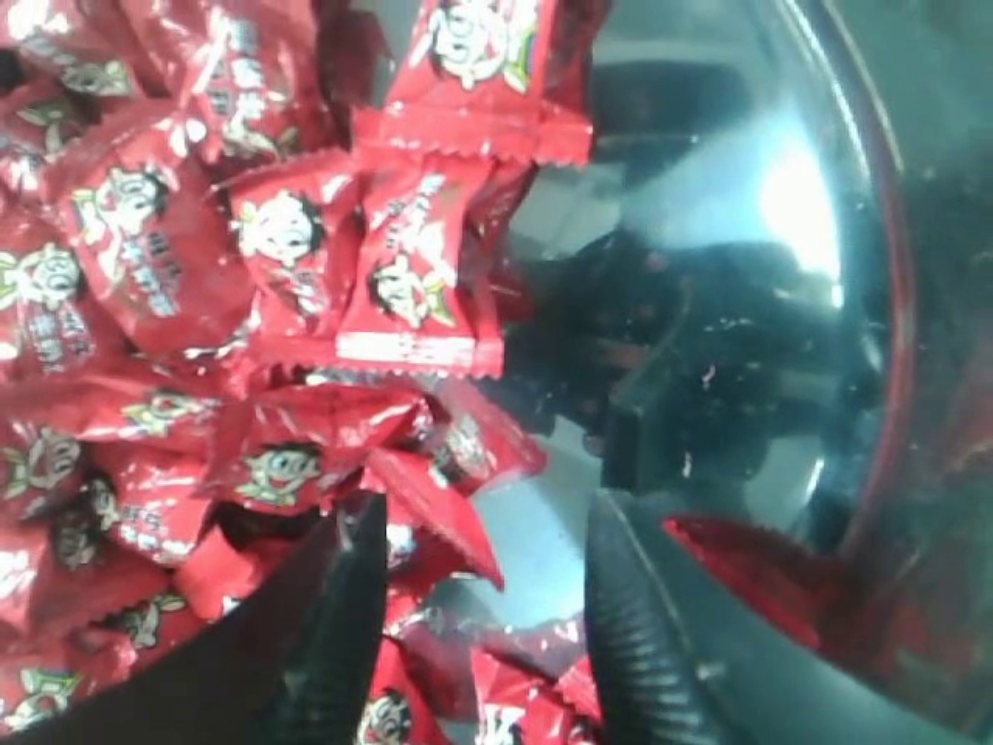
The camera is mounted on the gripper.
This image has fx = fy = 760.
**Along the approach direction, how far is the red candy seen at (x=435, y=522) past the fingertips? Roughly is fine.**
approx. 1 cm

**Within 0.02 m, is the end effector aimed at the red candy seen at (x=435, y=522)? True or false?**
true

